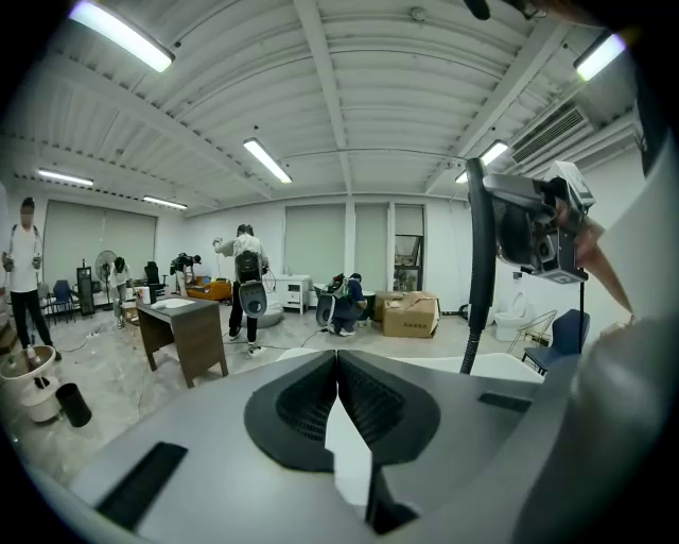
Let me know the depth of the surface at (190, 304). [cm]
108.8 cm

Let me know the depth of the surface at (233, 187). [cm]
319.1 cm

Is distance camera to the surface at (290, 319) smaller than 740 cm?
yes

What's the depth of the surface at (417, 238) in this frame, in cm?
353.0 cm

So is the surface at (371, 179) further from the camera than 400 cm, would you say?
no

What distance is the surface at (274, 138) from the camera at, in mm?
1823 mm

